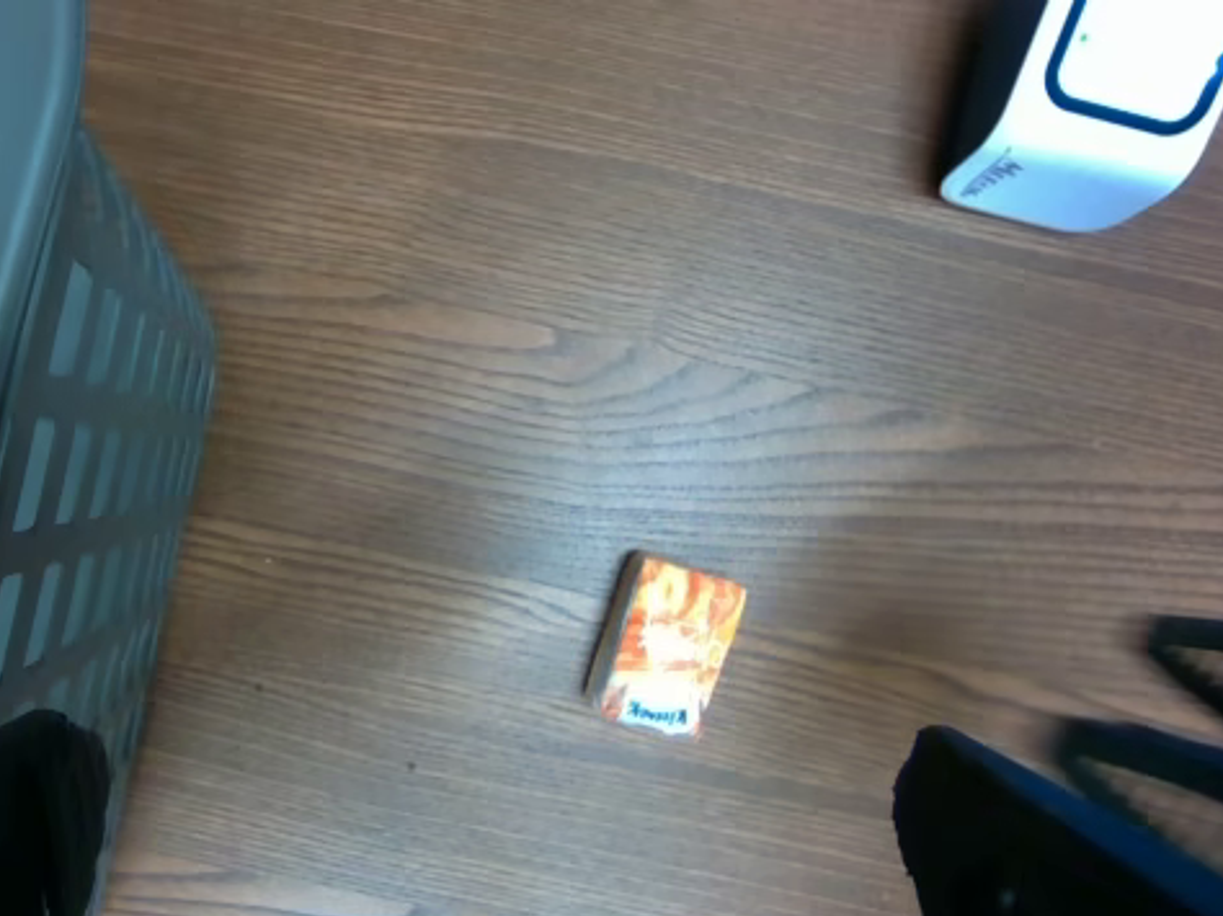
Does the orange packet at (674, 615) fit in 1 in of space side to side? nope
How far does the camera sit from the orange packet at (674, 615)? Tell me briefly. About 14.9 in.
